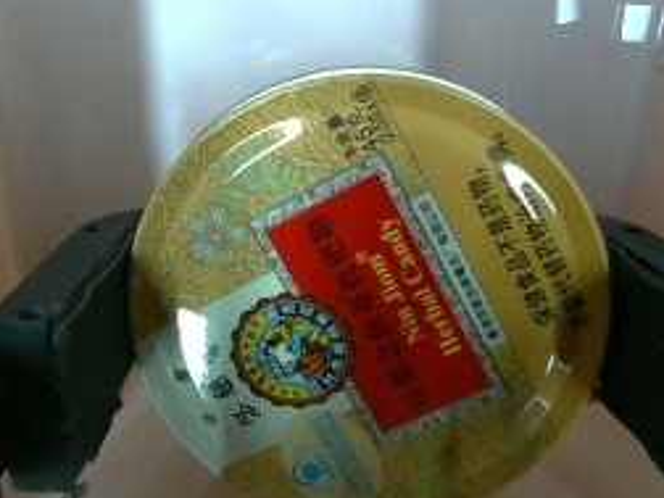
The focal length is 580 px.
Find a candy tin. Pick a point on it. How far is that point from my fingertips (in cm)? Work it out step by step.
Where the fingertips would meet: at (347, 241), depth ~ 11.2 cm
Candy tin: at (370, 275), depth ~ 7.0 cm
Forward = object depth - fingertip depth = 7.0 - 11.2 = -4.2 cm
Right of the fingertips ~ -0.1 cm
Down from the fingertips ~ 0.2 cm
Straight-line distance = sqrt(forward**2 + right**2 + down**2) = sqrt((-4.2)**2 + (-0.1)**2 + 0.2**2) = 4.2 cm
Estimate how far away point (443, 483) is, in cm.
7.6
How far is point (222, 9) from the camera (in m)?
0.118
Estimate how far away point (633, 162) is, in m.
0.129
